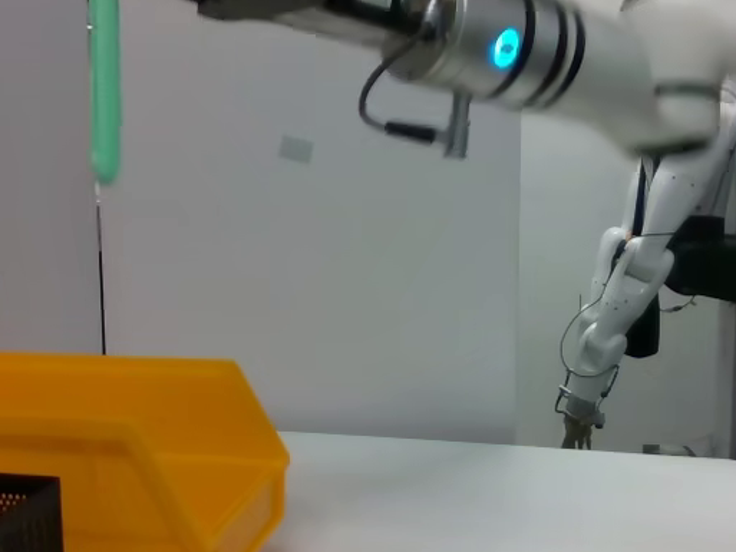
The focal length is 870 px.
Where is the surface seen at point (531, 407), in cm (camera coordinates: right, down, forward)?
(48.0, 38.8, 257.4)

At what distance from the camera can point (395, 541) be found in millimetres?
565

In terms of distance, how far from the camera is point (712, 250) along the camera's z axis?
192.4 cm

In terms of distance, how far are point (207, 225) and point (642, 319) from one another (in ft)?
4.65

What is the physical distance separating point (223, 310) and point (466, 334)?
23.5 cm

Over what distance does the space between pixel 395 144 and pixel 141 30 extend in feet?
0.86

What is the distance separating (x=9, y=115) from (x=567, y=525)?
53.4 cm

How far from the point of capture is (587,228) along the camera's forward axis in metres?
2.49

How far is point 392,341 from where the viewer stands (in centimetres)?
81.5

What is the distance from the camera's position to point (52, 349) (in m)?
0.78

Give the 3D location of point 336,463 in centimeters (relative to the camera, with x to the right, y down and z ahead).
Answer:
(-2.6, 15.7, 72.5)

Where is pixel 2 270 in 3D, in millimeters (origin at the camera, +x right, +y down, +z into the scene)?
(-295, -5, 706)

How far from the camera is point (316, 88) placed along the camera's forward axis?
0.80 metres

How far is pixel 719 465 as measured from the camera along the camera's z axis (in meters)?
0.72

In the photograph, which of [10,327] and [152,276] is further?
[152,276]

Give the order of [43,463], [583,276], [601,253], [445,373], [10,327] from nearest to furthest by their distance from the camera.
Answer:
[43,463]
[10,327]
[445,373]
[601,253]
[583,276]

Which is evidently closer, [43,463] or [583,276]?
[43,463]

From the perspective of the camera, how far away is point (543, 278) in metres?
2.54

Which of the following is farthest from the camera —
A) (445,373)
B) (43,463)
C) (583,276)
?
(583,276)

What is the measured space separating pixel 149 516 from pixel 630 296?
160.9 cm

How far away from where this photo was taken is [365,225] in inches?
31.79

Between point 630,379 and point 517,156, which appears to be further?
point 630,379

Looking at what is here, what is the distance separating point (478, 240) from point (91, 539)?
1.522 feet
